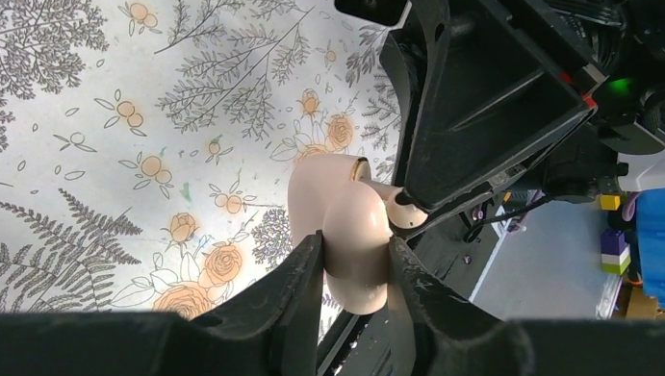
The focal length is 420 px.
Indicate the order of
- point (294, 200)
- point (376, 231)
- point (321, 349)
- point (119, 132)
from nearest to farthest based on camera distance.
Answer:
point (376, 231) → point (294, 200) → point (119, 132) → point (321, 349)

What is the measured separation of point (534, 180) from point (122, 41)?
410 millimetres

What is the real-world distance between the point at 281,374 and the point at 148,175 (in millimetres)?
230

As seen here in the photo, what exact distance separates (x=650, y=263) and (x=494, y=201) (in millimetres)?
522

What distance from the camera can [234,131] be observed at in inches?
11.84

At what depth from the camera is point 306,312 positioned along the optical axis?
0.095m

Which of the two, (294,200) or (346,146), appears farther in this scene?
(346,146)

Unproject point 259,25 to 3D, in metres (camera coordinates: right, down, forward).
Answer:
(-0.054, -0.121, 0.312)

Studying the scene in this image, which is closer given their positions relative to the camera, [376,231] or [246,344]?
[246,344]

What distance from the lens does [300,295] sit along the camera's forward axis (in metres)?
0.092

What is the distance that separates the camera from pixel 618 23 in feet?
0.660

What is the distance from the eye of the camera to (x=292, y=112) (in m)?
0.331

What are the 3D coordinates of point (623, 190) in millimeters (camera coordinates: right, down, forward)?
(288, 3, 388)

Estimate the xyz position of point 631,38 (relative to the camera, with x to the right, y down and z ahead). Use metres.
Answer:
(0.160, -0.080, 0.209)

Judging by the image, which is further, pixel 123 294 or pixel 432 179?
pixel 123 294

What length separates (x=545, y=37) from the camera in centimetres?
17.0

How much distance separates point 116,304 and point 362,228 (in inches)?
7.72

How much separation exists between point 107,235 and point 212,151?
0.083 metres

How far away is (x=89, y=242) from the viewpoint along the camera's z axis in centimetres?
24.7

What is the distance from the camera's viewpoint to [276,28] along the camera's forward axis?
322 mm

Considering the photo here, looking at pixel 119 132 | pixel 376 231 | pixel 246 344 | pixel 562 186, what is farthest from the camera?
pixel 562 186

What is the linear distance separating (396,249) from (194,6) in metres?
0.238

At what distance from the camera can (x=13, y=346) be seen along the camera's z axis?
0.110ft
